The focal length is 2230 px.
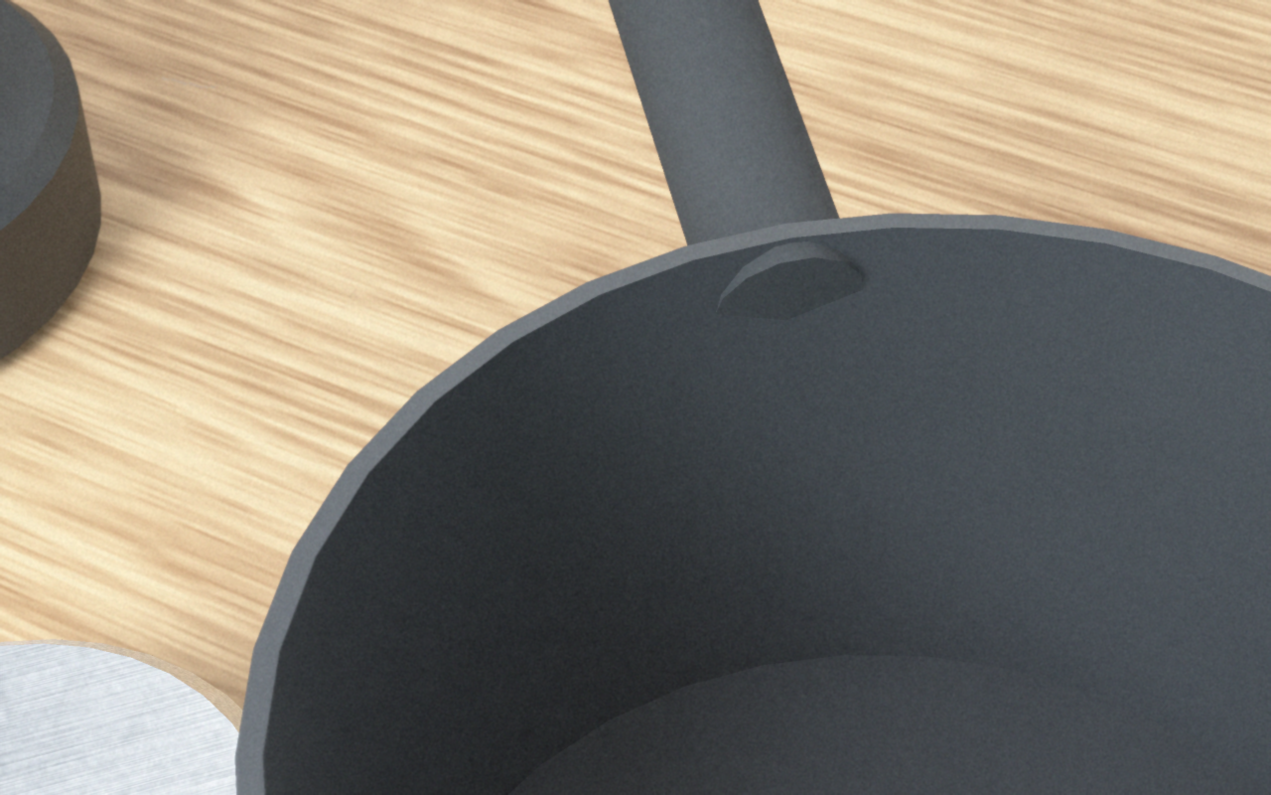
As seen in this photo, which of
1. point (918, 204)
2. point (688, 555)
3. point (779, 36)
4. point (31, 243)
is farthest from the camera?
point (779, 36)

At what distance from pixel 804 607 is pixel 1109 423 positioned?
61 mm

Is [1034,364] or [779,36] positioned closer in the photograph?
[1034,364]

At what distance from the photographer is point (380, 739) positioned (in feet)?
0.980

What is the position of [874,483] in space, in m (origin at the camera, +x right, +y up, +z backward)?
(0.036, -0.013, -0.339)

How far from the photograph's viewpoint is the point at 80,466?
40.0cm

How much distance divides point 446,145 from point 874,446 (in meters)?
0.163

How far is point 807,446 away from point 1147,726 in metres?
0.077

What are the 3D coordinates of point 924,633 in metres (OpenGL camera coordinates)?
(0.047, -0.038, -0.363)

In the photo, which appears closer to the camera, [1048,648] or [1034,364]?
[1034,364]

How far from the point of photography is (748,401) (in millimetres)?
321

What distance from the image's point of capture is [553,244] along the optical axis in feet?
1.454

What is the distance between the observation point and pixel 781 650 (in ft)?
1.192

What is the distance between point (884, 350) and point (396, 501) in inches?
3.11

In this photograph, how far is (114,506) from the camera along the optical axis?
393mm

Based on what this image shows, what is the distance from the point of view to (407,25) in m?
0.494

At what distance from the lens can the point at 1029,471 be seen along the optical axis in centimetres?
33.4

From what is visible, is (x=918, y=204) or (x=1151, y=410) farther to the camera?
(x=918, y=204)

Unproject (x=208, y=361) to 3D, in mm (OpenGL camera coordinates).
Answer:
(-80, 7, -419)

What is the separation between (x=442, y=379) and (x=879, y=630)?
11.0 cm

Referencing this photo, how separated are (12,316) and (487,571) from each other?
0.143 m

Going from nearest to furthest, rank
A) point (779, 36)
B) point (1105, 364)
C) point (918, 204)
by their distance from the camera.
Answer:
point (1105, 364) < point (918, 204) < point (779, 36)

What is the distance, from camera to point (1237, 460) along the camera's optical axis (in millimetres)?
316
